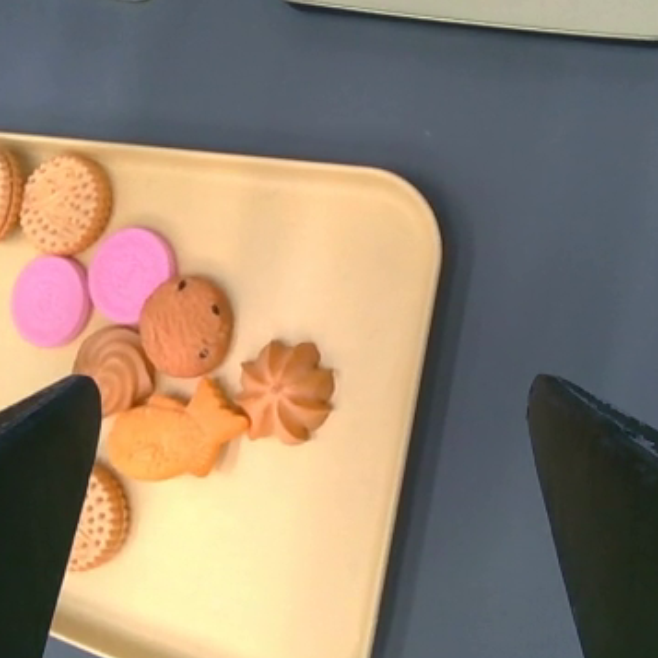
[request] In the picture, is moving to the brown round cookie at pixel 188,319 from the centre a move away from or towards the left edge?
[reply] towards
[request] In image coordinates where y increases downward, which object has the smaller y value: the tan cookie at pixel 69,194 or the brown round cookie at pixel 188,319?
[reply] the tan cookie
[request] If the photo were rotated 180 degrees, would the tan cookie at pixel 69,194 be to the left or right of the brown round cookie at pixel 188,319?
[reply] right
[request] Which side of the orange fish-shaped cookie at pixel 164,439 do I nudge, left or right, so it ends up closer to the middle of the image?
[reply] left
[request] To slide the orange fish-shaped cookie at pixel 164,439 toward the centre of the photo, which side of it should you push on, right or left?
[reply] left
